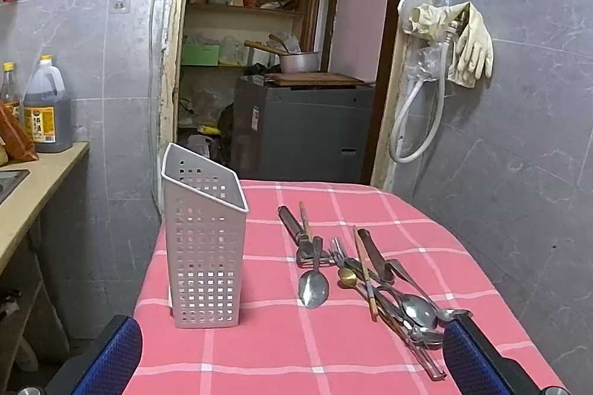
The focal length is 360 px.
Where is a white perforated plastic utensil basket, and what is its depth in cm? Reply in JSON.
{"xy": [204, 201], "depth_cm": 30.2}
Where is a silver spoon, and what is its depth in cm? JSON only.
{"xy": [313, 284], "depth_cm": 43.9}
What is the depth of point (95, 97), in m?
0.84
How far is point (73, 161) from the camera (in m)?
0.75
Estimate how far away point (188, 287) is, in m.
0.34
